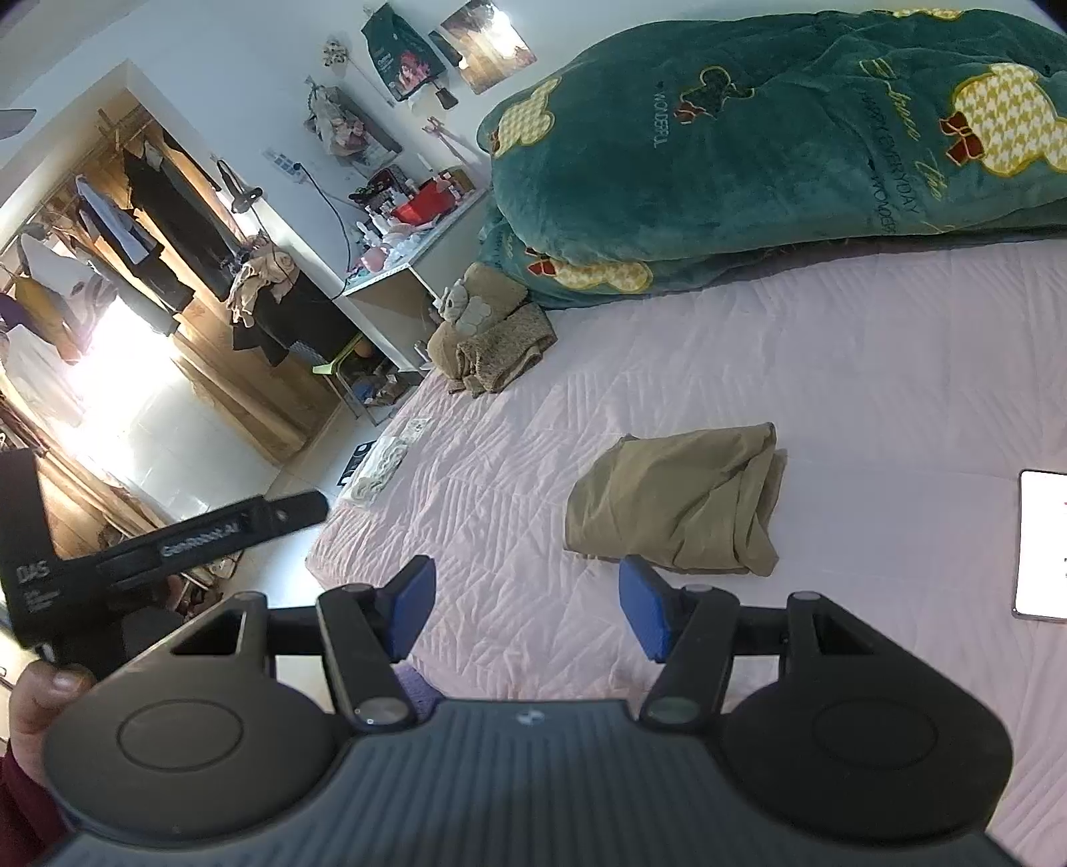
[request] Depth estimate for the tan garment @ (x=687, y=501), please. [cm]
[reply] 50.5 cm
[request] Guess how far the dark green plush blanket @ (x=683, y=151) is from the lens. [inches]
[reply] 27.1 in
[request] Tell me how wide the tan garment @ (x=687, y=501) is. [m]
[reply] 0.147 m
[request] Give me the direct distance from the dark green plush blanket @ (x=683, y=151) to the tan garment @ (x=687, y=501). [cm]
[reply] 58.2 cm
